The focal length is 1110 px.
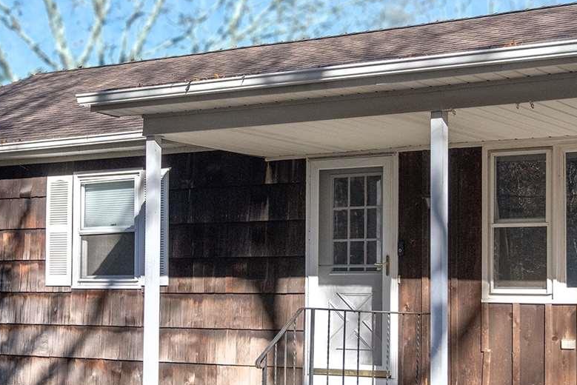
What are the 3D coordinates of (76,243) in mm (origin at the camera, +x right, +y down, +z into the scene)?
(-2183, 529, 11587)

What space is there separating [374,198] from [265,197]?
109 cm

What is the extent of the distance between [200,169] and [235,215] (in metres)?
0.62

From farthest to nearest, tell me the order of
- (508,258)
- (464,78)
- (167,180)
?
(167,180), (508,258), (464,78)

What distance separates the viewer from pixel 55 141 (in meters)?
11.2

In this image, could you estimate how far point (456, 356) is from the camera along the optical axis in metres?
9.44

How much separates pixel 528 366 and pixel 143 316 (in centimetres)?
379

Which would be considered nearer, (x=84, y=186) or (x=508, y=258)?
(x=508, y=258)

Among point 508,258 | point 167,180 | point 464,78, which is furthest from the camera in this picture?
point 167,180

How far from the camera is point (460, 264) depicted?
9.46 m

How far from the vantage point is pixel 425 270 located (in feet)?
31.4

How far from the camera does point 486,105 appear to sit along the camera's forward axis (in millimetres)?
7783

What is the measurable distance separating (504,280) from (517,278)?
0.12 meters

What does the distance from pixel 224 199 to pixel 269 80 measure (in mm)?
2683

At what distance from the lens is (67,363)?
11569 mm

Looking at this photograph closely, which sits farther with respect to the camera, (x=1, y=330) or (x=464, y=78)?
(x=1, y=330)

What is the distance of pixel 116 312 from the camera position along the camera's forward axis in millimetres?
11236

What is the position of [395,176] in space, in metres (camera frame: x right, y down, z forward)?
(0.95, -0.14, 9.83)

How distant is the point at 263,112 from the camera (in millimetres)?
8777

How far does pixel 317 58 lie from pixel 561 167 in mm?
2371

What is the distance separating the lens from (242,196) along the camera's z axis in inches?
419

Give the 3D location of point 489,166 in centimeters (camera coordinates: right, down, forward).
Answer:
(172, -22, 942)
